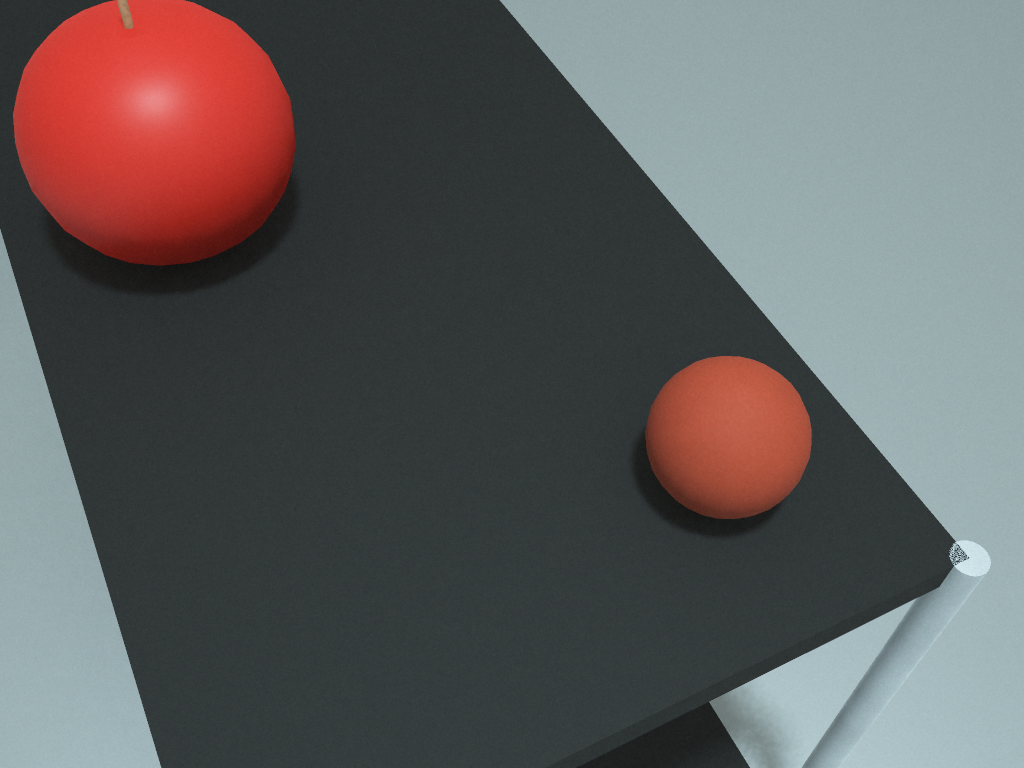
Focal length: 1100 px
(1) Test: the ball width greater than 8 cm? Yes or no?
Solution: No.
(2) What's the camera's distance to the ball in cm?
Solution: Roughly 24.9 cm from the viewpoint.
